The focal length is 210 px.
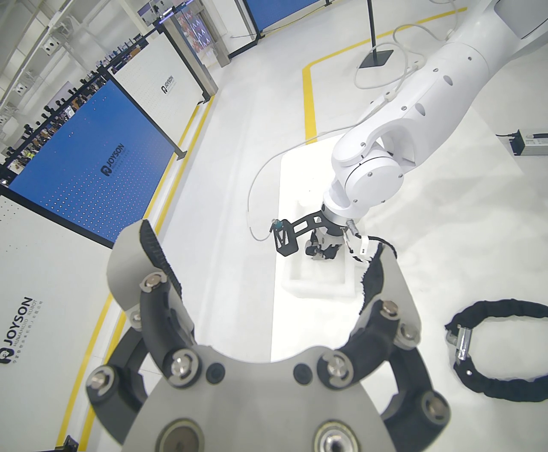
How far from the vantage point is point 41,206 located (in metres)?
1.374

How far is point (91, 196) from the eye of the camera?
169.8 centimetres

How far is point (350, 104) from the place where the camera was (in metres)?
1.751

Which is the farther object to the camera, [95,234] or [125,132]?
[125,132]

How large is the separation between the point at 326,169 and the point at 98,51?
18.108 feet

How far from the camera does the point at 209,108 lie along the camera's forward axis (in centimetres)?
329.7

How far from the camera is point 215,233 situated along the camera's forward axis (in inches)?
66.10

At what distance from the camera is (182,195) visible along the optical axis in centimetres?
224.4

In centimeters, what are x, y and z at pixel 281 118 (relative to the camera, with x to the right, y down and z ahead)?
(20.7, -116.5, 212.7)

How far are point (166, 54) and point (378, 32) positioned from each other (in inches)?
108.04

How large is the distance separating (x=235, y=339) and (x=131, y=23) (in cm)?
550.5

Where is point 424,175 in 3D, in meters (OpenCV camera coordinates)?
(0.416, -0.139, 0.508)

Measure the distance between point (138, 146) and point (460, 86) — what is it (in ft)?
8.617

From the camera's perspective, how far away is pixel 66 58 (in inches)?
130.84

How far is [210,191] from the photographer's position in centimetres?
202.4

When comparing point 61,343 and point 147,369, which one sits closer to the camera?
point 147,369

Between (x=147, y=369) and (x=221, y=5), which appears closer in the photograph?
(x=147, y=369)

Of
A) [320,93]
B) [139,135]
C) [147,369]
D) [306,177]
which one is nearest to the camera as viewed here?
[306,177]

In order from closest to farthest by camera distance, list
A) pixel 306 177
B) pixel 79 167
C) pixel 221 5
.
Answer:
pixel 306 177 < pixel 79 167 < pixel 221 5

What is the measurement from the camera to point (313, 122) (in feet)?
6.070

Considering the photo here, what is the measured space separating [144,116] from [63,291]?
1.951 m

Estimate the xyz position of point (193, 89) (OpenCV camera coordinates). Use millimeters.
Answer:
(-1107, -2256, 3201)

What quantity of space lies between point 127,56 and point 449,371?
343.9cm
